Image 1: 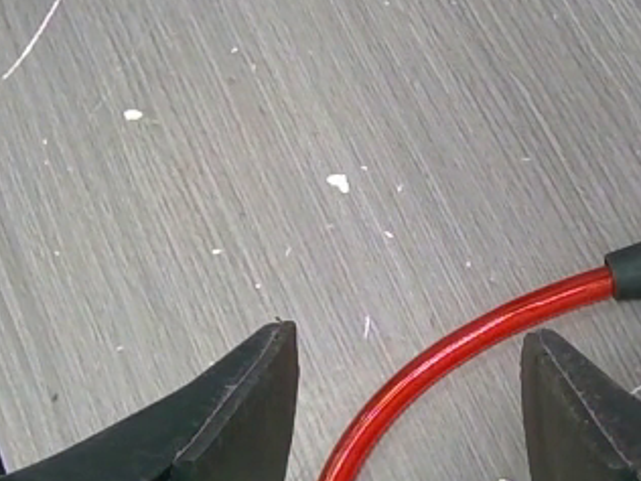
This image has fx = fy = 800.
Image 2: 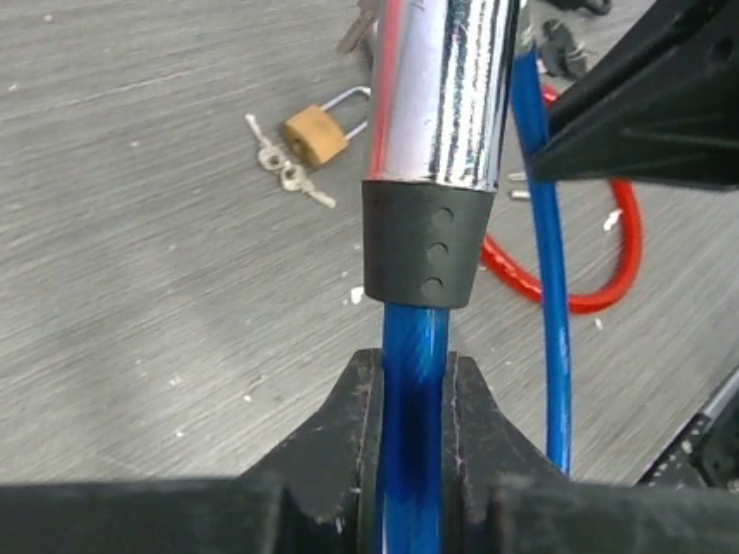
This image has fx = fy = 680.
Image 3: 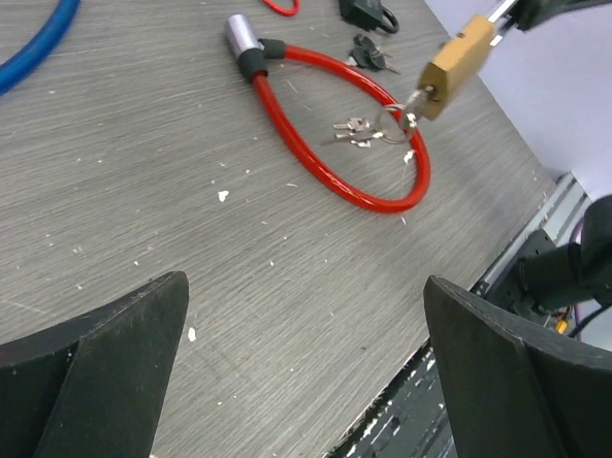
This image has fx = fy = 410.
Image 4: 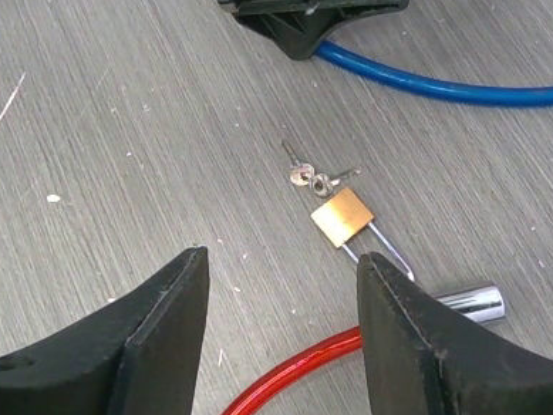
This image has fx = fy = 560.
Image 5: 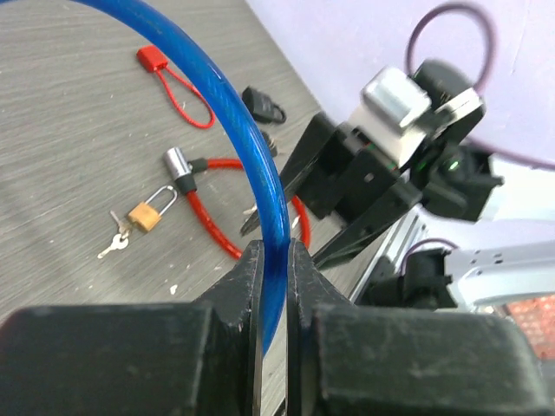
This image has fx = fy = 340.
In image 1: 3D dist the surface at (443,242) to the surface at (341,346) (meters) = 0.062
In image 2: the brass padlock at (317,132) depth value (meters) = 0.368
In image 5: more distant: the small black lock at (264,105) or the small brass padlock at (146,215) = small black lock
